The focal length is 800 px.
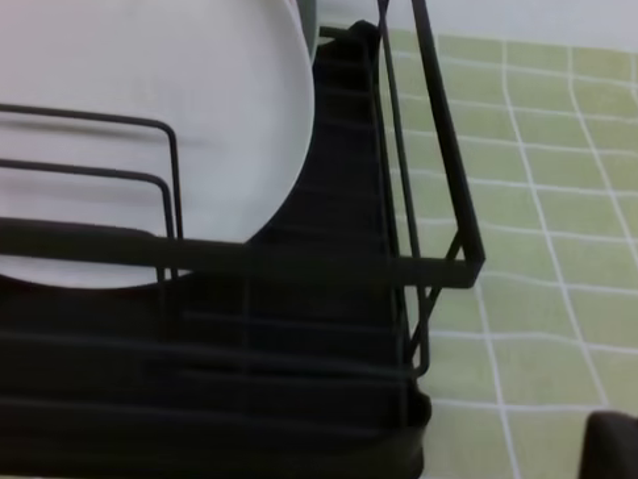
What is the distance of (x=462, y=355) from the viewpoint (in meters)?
0.37

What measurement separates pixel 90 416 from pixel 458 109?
303 millimetres

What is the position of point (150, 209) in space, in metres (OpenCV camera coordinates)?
(-0.068, -0.012, 0.325)

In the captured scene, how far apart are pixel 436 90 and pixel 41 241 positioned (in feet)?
0.50

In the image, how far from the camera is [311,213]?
38.8 cm

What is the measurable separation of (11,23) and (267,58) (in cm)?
9.2

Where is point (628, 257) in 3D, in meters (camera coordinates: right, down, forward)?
(0.165, 0.010, 0.431)

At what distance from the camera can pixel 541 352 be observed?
377mm

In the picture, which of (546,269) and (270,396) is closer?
(270,396)

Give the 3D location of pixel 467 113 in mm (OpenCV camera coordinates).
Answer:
(92, -77, 497)

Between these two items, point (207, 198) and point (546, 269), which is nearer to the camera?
point (207, 198)

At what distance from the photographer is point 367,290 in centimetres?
36.7

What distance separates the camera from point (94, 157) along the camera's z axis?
0.31 m

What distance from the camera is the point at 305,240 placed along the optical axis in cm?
37.6

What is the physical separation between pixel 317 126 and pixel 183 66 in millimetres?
138

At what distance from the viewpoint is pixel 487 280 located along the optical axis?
0.40 meters

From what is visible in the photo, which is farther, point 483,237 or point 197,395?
point 483,237

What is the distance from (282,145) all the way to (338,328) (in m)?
0.09

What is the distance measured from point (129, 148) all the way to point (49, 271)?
66 mm

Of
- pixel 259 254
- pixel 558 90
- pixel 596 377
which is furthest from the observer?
pixel 558 90

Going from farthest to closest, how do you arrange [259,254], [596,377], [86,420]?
1. [596,377]
2. [86,420]
3. [259,254]

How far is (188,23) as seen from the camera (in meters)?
0.30

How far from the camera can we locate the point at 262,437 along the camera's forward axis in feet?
0.98
